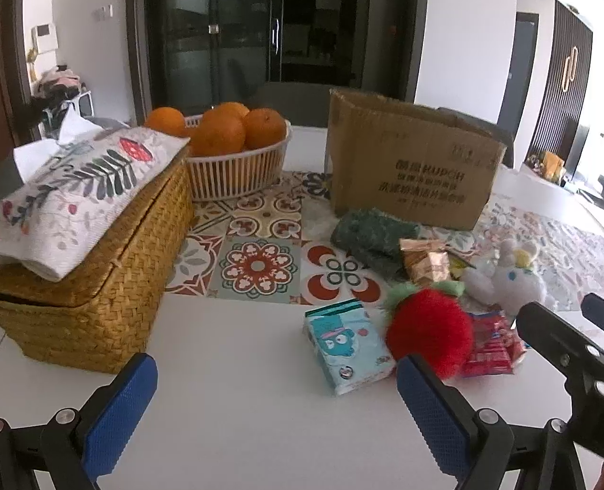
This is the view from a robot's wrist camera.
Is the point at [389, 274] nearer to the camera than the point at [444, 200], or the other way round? the point at [389, 274]
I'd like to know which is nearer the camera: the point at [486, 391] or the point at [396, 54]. the point at [486, 391]
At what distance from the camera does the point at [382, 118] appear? 30.2 centimeters
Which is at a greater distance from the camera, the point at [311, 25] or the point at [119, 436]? the point at [311, 25]
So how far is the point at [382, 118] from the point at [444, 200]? 14.8 centimeters
